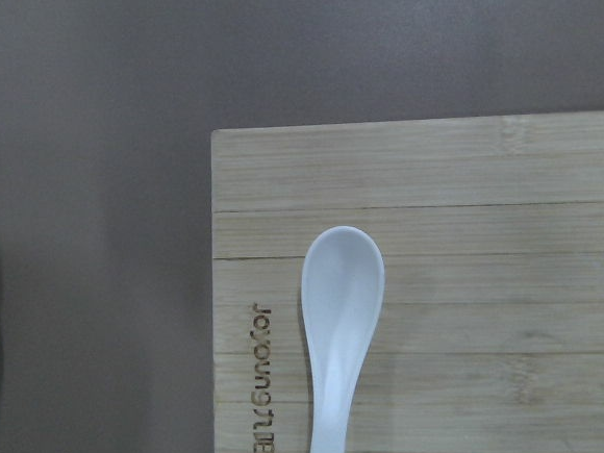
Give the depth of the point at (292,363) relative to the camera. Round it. Roughly 23 centimeters
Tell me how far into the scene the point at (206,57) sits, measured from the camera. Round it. Roughly 25 centimeters
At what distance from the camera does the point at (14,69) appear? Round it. Roughly 26 centimeters
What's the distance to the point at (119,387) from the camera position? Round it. Roughly 25 centimeters
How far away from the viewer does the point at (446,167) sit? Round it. Roughly 22 centimeters
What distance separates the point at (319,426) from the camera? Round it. Roughly 21 centimeters
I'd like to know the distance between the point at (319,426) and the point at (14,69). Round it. Roughly 25 centimeters
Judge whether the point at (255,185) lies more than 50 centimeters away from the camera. No
